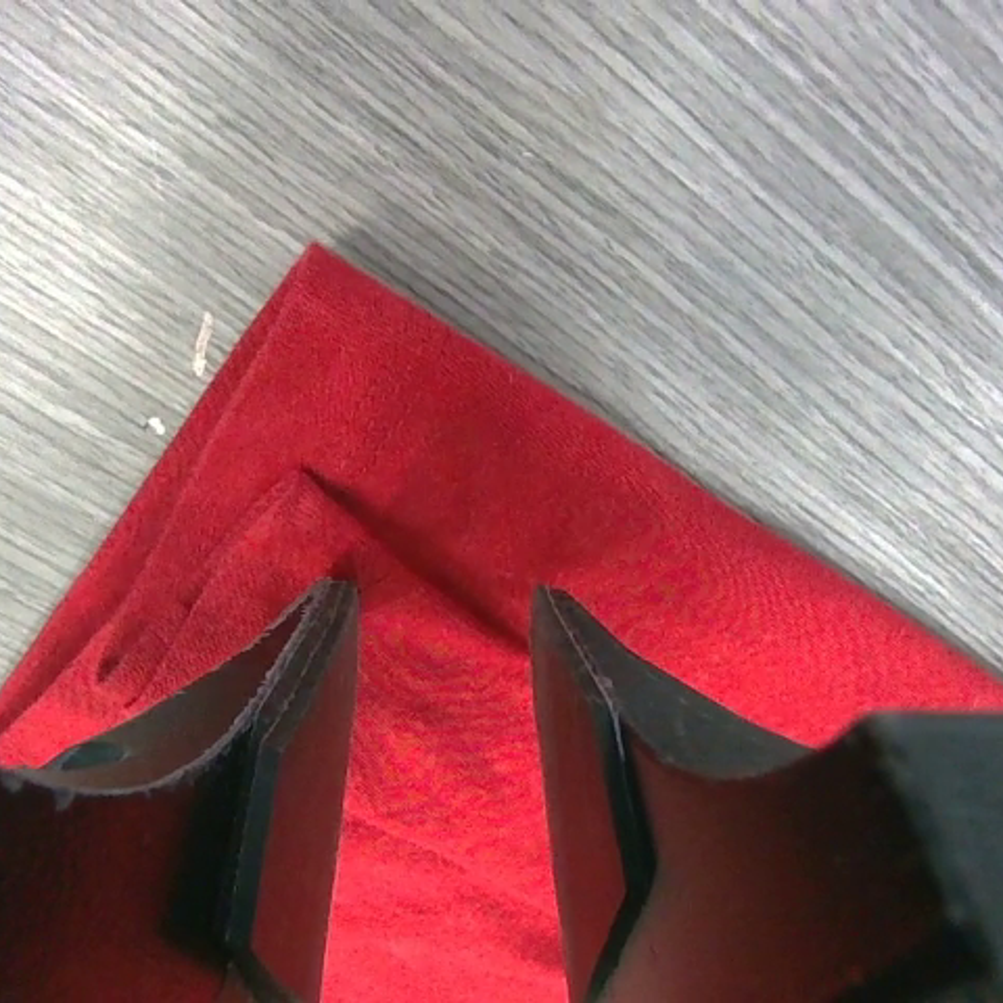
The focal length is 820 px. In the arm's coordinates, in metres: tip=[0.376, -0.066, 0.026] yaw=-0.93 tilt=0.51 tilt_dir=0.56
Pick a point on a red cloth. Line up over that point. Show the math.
Red cloth: pixel (362, 444)
Going straight down, the gripper lands at: (439, 585)
Offset right in the image ≈ -0.013 m
Offset up in the image ≈ 0.029 m
Image right, in the arm's axes = (cos(yaw), sin(yaw)) = (cos(-0.93), sin(-0.93)) = (0.598, -0.802)
Image up, in the arm's axes = (-sin(yaw), cos(yaw)) = (0.802, 0.598)
Move = offset right × image right + offset up × image up = -0.013 × (0.598, -0.802) + 0.029 × (0.802, 0.598) = (0.015, 0.028) m
New position = tip + move = (0.376, -0.066) + (0.015, 0.028) = (0.391, -0.038) m
Distance to move = √(0.015² + 0.028²) = 0.032 m
Lined up before the move (within 0.02 m)? 0.032 ≥ 0.02, so no
